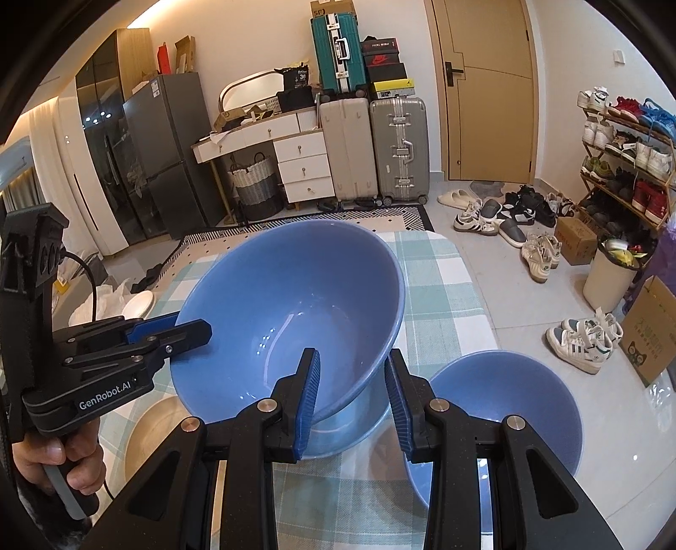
From the viewpoint of this photo, the smaller blue bowl at (507, 406) is 0.25 m away.
Between pixel (152, 236) and pixel (441, 261), the object deeper in the scene is pixel (152, 236).
Measured from the camera, pixel (312, 84) is 1.43 m away.
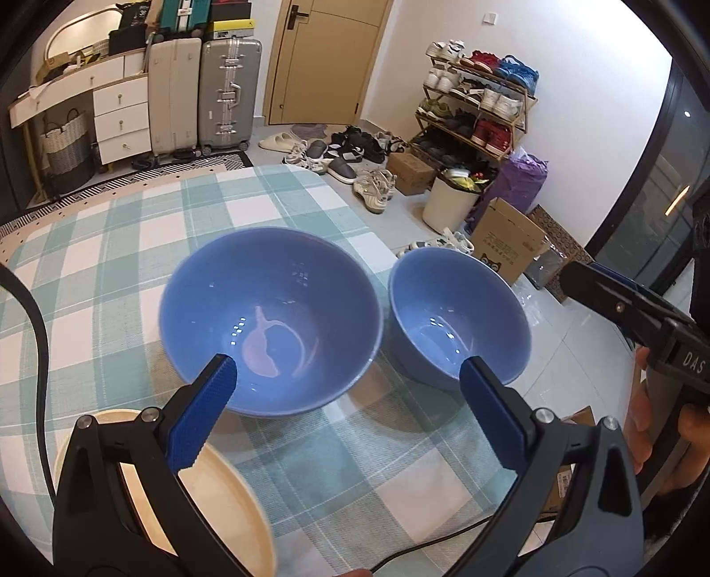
From the viewpoint of this photo, pixel (303, 345) is 0.31 m away.
Between pixel (195, 288) and pixel (526, 91), the object deeper in the scene is pixel (526, 91).
Measured from the camera, pixel (465, 58) is 1.33 m away.
